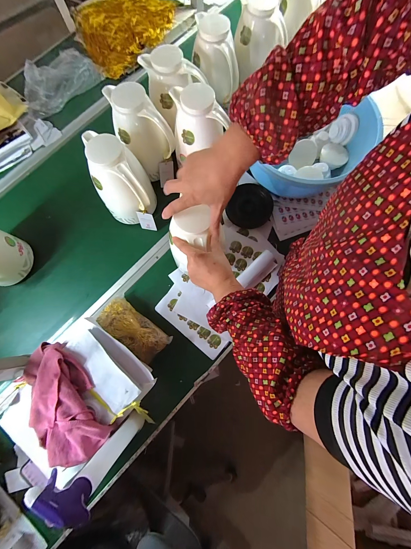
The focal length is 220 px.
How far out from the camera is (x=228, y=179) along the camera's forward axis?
0.34m

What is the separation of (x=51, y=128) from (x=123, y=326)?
754 mm

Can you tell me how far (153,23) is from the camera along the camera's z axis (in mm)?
837

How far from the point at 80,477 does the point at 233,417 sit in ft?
3.22

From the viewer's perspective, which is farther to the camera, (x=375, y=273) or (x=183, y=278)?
(x=183, y=278)

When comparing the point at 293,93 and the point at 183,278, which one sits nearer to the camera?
the point at 293,93

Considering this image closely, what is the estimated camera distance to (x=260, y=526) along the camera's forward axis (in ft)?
2.25

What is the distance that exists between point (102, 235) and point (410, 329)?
0.70 metres

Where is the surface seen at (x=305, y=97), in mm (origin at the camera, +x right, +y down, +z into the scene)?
(122, -214, 284)

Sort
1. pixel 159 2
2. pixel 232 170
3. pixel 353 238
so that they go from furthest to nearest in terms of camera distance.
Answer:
pixel 159 2, pixel 232 170, pixel 353 238

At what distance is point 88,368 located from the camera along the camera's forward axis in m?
0.44

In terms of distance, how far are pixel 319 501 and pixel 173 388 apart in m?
0.76

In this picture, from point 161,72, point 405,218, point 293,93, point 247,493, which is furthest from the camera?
point 247,493

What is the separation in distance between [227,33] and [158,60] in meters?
0.20

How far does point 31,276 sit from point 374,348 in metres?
0.81

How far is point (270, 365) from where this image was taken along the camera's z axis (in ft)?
0.96

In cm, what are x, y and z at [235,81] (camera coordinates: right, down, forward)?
(8.8, -56.5, 68.6)

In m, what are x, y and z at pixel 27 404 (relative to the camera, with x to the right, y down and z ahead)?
(-0.369, 0.270, 0.423)

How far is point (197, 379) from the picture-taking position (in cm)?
53.8

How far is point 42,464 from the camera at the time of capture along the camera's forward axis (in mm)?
413

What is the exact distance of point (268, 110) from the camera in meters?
0.28

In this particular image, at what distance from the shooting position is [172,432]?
38.25 inches

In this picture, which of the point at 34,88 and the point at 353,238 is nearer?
the point at 353,238
